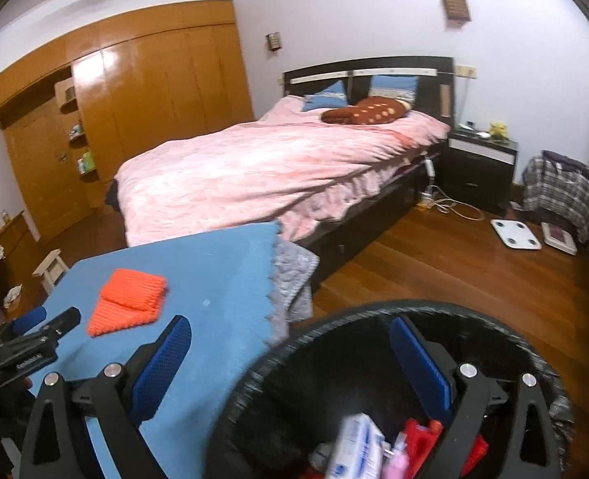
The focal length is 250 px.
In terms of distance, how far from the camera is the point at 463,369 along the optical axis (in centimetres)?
6.1

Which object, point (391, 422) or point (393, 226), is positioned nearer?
point (391, 422)

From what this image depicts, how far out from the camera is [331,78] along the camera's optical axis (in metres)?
2.081

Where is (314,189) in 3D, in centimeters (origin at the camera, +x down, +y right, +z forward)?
(-17.1, 7.0, 86.0)

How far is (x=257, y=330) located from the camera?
0.292 metres

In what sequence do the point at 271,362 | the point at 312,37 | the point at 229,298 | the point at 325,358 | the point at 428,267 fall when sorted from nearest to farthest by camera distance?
the point at 271,362 < the point at 325,358 < the point at 229,298 < the point at 428,267 < the point at 312,37

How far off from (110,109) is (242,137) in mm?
2070

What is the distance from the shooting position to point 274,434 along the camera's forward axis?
0.179 meters

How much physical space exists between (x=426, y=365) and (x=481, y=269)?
1.188 meters

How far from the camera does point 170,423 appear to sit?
181 millimetres

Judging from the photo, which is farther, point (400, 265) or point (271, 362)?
point (400, 265)

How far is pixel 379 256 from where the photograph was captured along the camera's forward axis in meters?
1.128

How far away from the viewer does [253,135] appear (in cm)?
143.6

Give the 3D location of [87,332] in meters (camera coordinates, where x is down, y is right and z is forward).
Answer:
(0.152, -0.349, 0.293)

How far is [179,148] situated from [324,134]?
3.344 ft

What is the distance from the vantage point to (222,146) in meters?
1.301

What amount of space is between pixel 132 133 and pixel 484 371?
3.358m

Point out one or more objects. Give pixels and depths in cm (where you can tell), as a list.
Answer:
- white scale (515, 233)
- pink cover (257, 173): 78.5 cm
- pink bottle (394, 469)
- dark nightstand (478, 165): 121.6 cm
- black trash bin (273, 374): 20.8 cm
- grey cloth (294, 276): 53.4 cm
